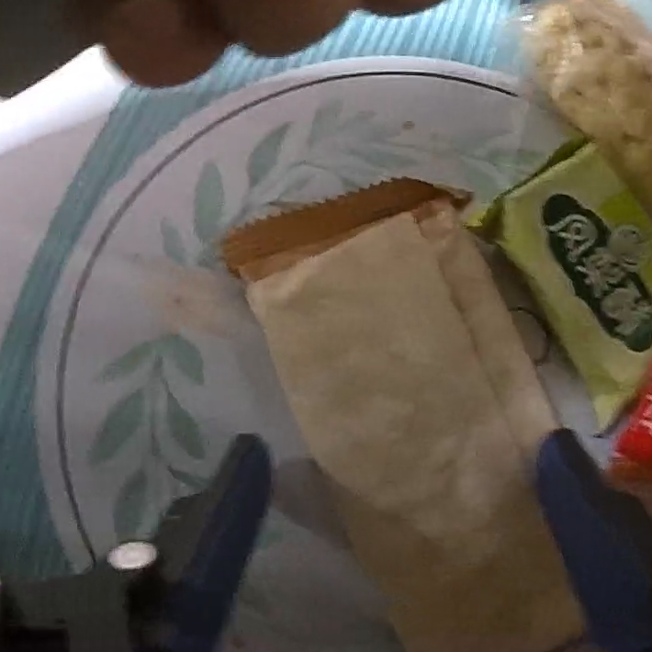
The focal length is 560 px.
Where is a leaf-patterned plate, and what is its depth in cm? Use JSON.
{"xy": [152, 364], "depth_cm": 12.7}
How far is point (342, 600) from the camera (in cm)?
11.9
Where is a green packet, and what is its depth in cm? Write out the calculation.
Position in the image: (607, 281)
Endpoints: (532, 176), (651, 362)
Size in pixels = √((651 − 532)² + (362 − 176)²) = 221 px
Actual size ≈ 5.5 cm
Depth = focal length × actual size / size in pixels = 560 × 5.5 / 221 = 13.9 cm
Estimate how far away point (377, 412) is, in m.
0.120
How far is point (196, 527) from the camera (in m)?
0.083
